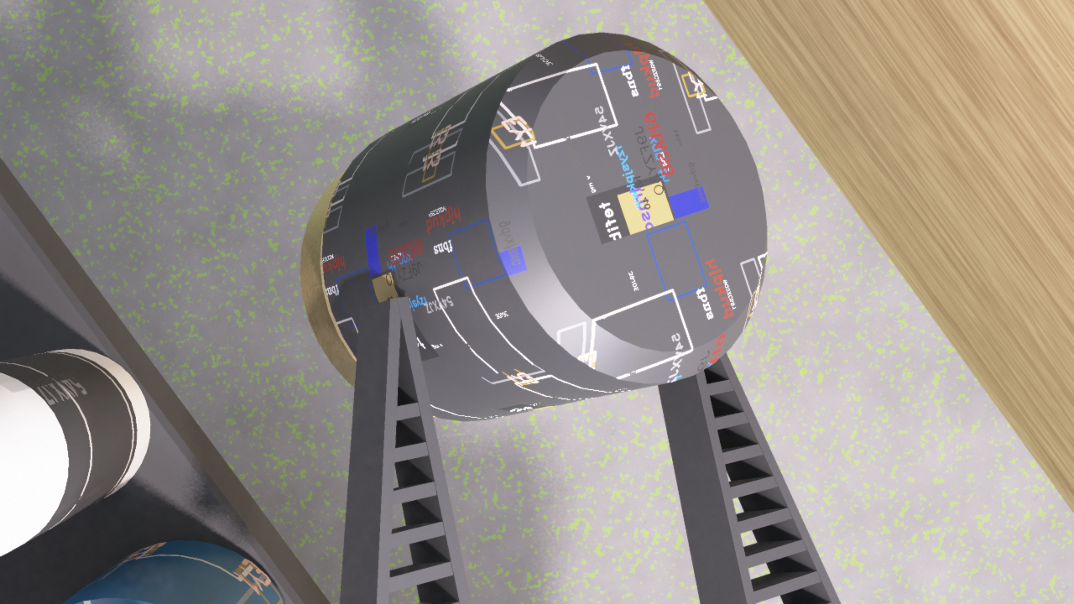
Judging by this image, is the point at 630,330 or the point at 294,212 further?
the point at 294,212

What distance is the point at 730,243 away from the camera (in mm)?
332

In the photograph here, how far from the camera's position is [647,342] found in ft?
1.026

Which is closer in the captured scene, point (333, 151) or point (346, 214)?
point (346, 214)

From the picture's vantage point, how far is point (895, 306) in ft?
3.678

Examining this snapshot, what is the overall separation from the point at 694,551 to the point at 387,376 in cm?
10.5

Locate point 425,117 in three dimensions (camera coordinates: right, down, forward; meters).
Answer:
(-0.026, -0.043, 0.348)

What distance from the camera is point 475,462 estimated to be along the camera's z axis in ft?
3.690

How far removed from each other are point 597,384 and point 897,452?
2.785 ft

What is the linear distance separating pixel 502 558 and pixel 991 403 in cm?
38.5

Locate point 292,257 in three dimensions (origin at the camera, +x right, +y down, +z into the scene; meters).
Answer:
(-0.183, -0.034, 1.120)

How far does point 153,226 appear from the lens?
1.119 meters

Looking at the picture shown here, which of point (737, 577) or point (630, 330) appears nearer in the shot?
point (630, 330)

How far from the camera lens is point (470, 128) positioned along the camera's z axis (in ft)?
1.035

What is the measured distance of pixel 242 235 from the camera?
111.9 centimetres

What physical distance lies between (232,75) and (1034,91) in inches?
25.78

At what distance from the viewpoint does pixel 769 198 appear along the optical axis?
1119 millimetres
